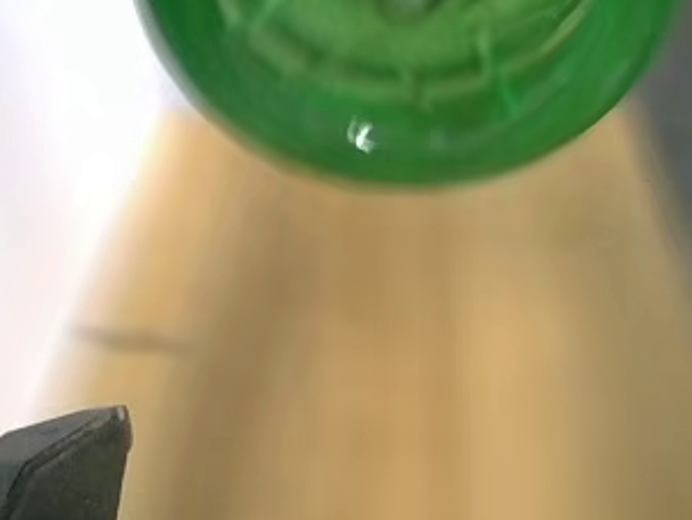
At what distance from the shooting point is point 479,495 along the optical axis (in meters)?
0.339

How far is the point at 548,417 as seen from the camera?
1.190ft

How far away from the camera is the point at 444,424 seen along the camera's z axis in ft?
1.217

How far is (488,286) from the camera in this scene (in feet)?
1.439

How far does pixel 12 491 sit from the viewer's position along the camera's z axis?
7.1 cm

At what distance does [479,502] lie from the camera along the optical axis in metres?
0.336

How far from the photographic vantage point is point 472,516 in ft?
1.089
